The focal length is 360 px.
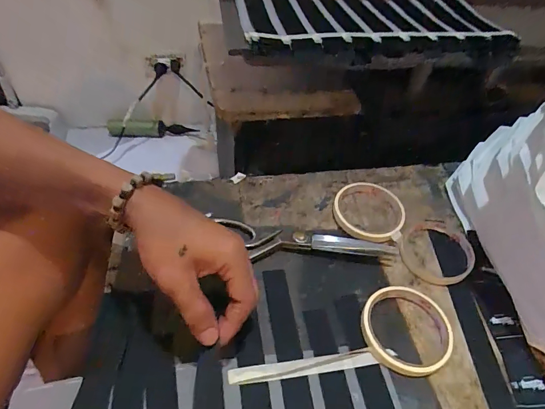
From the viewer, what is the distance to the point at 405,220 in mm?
459

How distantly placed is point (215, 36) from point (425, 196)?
55.8cm

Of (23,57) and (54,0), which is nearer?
(54,0)

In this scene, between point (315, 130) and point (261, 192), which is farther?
point (315, 130)

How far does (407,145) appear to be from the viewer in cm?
65.5

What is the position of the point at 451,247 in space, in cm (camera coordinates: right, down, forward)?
(21.7, 5.2, 44.0)

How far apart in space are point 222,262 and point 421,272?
10.00 inches

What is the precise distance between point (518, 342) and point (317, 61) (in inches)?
15.12

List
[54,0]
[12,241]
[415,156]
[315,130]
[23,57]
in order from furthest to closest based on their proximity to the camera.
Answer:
[23,57], [54,0], [415,156], [315,130], [12,241]

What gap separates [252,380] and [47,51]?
1151mm

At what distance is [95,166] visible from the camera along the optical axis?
0.964 feet

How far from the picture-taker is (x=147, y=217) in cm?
28.5

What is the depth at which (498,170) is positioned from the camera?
0.457 meters

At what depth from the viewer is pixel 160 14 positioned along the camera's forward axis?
0.894m

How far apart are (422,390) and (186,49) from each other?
0.878m

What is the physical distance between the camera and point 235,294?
296 mm

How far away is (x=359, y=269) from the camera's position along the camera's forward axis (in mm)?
415

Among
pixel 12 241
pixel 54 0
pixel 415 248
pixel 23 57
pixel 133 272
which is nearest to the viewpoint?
pixel 12 241

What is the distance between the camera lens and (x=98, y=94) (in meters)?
1.087

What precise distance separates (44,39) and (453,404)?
1.267 metres

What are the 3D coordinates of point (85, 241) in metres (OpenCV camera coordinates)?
(-0.212, 0.042, 0.412)

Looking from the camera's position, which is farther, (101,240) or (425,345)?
(101,240)

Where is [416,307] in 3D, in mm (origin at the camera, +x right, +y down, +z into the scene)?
(155, 111, 391)
